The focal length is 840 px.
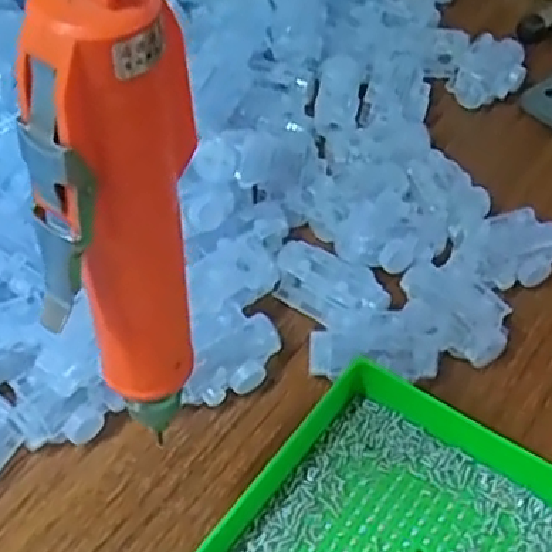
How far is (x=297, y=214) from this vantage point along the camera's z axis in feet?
1.724

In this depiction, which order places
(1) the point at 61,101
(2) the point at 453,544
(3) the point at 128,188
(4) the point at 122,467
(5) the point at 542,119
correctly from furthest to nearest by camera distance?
(5) the point at 542,119, (4) the point at 122,467, (2) the point at 453,544, (3) the point at 128,188, (1) the point at 61,101

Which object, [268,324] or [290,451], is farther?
[268,324]

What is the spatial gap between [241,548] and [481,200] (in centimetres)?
26.7

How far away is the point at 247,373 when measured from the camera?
448 mm

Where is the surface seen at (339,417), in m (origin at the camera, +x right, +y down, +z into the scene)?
(0.033, 0.073, 0.431)

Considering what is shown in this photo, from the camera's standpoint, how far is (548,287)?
0.506 meters

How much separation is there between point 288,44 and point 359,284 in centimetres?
21.0

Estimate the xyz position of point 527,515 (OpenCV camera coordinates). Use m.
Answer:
(0.120, 0.114, 0.394)

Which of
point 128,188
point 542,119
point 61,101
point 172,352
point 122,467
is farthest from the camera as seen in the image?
point 542,119

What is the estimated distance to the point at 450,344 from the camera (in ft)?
1.509

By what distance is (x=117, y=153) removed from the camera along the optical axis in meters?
0.232

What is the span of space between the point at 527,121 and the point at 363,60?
0.415 ft

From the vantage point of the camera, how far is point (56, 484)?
0.421m

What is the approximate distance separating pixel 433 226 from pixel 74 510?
0.857 ft

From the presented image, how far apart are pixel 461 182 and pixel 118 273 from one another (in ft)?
1.047

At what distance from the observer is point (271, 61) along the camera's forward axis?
0.598 meters

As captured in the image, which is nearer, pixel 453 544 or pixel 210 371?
pixel 453 544

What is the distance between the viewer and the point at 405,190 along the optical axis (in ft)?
1.732

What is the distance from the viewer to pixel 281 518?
1.294 ft

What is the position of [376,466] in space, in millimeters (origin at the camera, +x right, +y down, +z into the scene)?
(50, 94, 414)

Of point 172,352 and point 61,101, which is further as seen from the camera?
point 172,352

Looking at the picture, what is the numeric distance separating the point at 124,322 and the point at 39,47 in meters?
0.105
